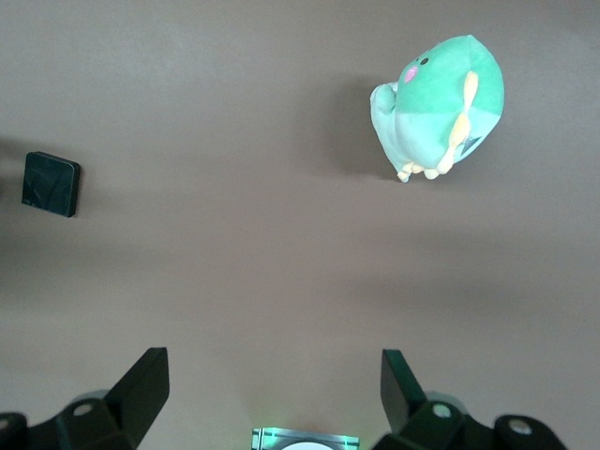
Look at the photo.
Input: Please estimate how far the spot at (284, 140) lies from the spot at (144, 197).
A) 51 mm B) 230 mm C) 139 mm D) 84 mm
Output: B) 230 mm
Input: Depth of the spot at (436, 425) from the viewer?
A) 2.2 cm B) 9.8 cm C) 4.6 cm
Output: B) 9.8 cm
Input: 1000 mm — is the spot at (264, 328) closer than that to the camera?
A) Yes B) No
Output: A) Yes
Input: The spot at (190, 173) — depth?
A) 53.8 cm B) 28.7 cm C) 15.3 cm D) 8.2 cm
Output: A) 53.8 cm
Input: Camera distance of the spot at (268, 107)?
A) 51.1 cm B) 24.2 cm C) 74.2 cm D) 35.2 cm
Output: A) 51.1 cm
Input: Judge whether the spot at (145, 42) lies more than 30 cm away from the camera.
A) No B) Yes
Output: B) Yes
